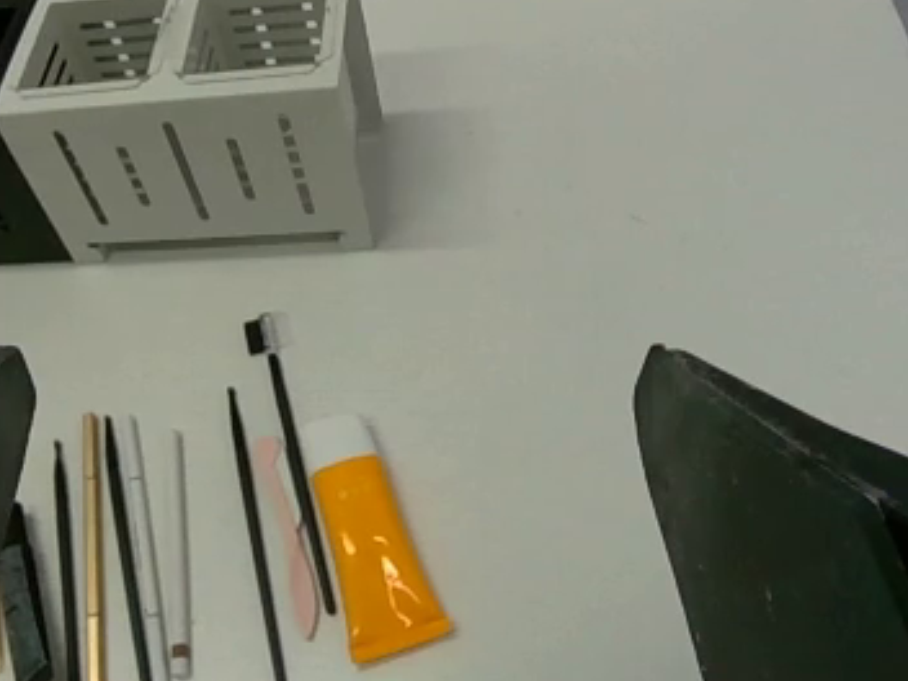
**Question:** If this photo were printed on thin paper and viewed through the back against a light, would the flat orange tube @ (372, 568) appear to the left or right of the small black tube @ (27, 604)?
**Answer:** Left.

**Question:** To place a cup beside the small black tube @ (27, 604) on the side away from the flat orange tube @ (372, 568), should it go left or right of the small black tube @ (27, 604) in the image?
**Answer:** Left.

